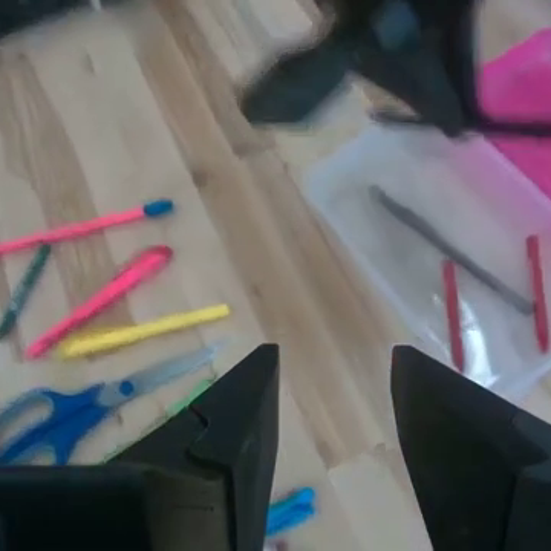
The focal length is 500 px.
**Would sliding the red pen near (146, 265) rightward in the image start closing the horizontal gap to the teal pen near (20, 296)?
[1] yes [2] no**
[2] no

**If the grey pen near (401, 213) should be pushed away from the red pen near (146, 265), do the fingers go on its left or right side in the camera image?
[1] left [2] right**
[1] left

**Were this image turned on its side clockwise, would the grey pen near (401, 213) be shown above or below the yellow marker near (98, 342)?
[1] above [2] below**
[2] below

**To approach the yellow marker near (98, 342), should a gripper at the image's centre head left or right in the picture?
[1] left [2] right**
[1] left

